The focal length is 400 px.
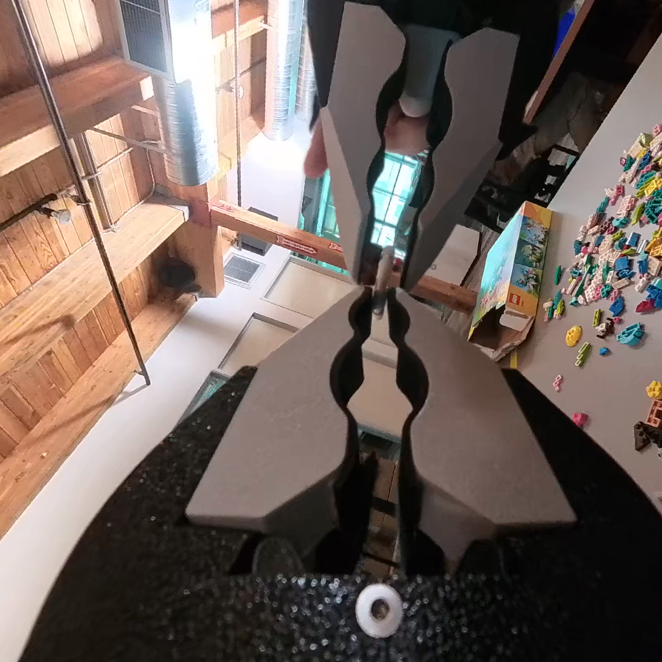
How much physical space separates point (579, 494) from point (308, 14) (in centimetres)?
17.3

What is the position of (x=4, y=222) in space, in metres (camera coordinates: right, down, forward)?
(-2.069, -0.690, 2.866)

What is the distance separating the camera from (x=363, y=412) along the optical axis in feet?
15.080

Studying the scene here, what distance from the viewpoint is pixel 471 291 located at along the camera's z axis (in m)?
4.073

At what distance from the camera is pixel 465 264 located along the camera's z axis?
4829 millimetres

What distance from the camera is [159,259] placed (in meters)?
4.783

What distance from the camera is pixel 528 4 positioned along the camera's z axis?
0.140m

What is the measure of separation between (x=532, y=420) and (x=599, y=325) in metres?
0.478

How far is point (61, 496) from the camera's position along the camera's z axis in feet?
12.007

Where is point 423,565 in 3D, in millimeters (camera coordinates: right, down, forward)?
(113, 278, 463)

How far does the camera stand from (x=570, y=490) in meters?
0.064

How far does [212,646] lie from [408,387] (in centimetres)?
7.0

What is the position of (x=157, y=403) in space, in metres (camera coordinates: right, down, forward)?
(-1.700, 0.745, 4.290)

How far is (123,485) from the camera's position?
0.242 feet

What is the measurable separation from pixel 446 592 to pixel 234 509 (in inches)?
1.37

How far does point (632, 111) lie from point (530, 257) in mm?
270

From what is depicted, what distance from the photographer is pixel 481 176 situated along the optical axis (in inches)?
5.59

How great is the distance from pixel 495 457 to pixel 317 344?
2.01 inches
